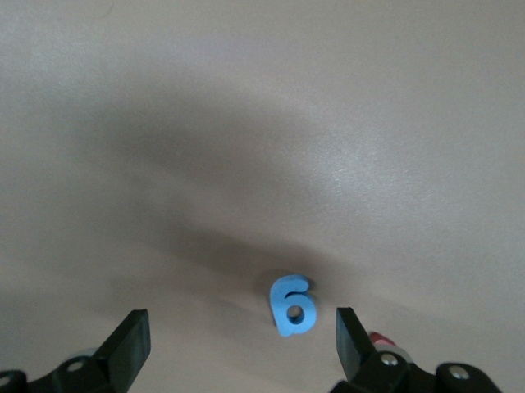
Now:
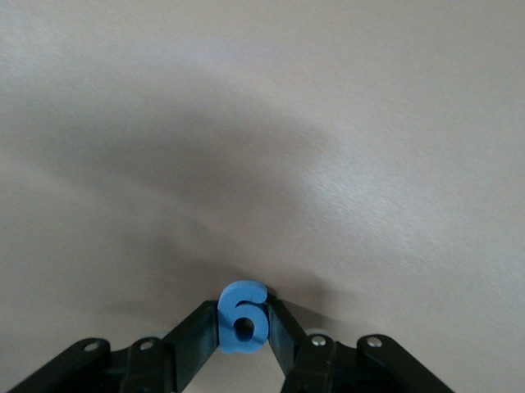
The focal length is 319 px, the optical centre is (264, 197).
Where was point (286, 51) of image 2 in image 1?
[320, 74]
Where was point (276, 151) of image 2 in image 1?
[313, 159]
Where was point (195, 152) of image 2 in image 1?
[246, 162]
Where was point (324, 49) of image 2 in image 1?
[352, 70]
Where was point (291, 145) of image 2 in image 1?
[326, 152]
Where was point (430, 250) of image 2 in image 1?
[445, 235]
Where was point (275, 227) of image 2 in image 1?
[314, 221]
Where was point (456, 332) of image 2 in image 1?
[469, 303]
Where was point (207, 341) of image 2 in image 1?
on the gripper
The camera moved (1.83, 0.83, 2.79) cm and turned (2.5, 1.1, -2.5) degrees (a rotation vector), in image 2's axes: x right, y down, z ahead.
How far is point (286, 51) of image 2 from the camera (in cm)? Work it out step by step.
Same point in image 1: (320, 74)
Lens distortion: small
Corrected for the turn = (320, 74) rotated by (-2.5, -1.1, 2.5) degrees = (318, 92)
Parallax in y = 92 − 51 = 41 px
Pixels from centre = 92 − 197 = -105 px
Depth = (focal length × move down − pixels from centre × move ahead) / parallax = (319 × 0.83 − (-105) × 2.79) / 41 = (264.77 − (-292.95)) / 41 = 557.72 / 41 = 13.6 cm
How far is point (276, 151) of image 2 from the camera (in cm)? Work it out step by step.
Same point in image 1: (313, 159)
Lens distortion: small
Corrected for the turn = (313, 159) rotated by (-2.5, -1.1, 2.5) degrees = (308, 175)
Parallax in x = 308 − 276 = 32 px
Pixels from centre = 308 − 264 = 44 px
Depth = (focal length × move right − pixels from centre × move ahead) / parallax = (319 × 1.83 − 44 × 2.79) / 32 = (583.77 − 122.76) / 32 = 461.01 / 32 = 14.4 cm
